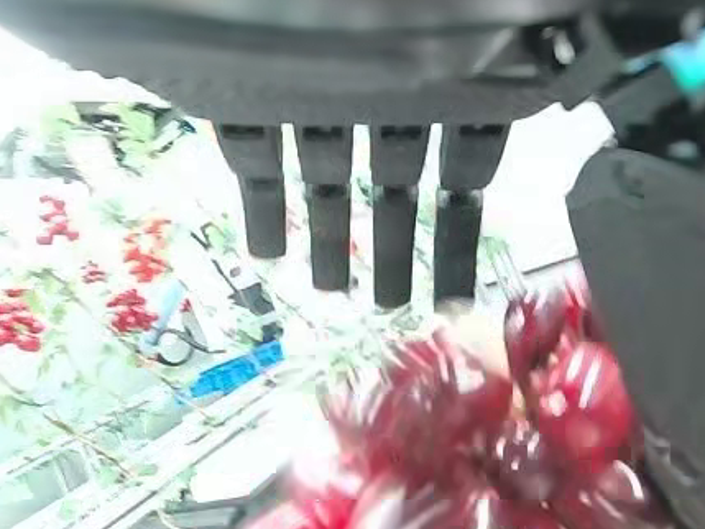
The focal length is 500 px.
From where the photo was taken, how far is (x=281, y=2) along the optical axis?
0.048 m

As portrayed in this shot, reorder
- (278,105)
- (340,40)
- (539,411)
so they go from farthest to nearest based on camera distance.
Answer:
(539,411) > (278,105) > (340,40)

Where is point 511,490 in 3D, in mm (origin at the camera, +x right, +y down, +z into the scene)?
(36, 51, 112)

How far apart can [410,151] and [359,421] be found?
0.230 ft

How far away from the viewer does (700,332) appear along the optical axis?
6.3 cm

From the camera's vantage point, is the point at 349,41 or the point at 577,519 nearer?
the point at 349,41

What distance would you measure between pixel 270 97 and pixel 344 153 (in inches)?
2.50

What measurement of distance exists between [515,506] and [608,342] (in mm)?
53

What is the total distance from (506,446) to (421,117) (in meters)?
0.080

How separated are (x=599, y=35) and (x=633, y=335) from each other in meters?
0.042

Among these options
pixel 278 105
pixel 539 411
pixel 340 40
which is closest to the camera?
pixel 340 40

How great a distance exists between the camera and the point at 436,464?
4.62 inches

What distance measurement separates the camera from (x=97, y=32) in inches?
2.03

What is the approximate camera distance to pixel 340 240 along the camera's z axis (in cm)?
15.3

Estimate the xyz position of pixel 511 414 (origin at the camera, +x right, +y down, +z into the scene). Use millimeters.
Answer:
(40, 38, 125)

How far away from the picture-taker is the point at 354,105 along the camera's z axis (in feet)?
0.245

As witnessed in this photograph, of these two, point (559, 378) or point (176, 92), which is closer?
point (176, 92)

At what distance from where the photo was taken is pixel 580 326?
0.375 feet

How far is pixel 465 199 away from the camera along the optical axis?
0.128m

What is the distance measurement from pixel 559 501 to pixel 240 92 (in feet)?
0.334

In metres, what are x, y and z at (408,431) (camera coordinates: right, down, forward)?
(0.014, 0.042, 0.124)

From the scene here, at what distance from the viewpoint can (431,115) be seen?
7.6 centimetres
